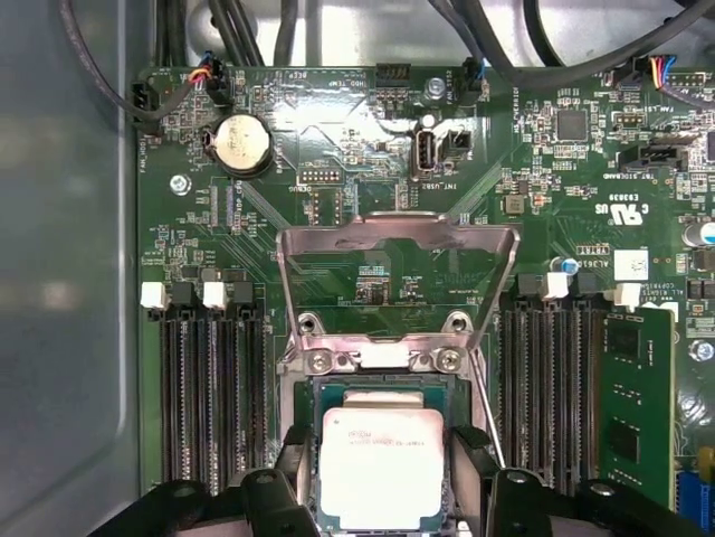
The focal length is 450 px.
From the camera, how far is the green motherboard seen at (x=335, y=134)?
16.4 cm

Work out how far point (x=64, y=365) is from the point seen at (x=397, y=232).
11.5 cm

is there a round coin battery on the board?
yes, there's one near the upper left of the board.

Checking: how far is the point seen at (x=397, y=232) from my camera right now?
16.6 cm

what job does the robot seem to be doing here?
installing or removing a cpu

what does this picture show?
a top-down view of a green circuit board in a metal case, with a processor at an open socket between two banks of memory slots and black gripper parts along the bottom edge.

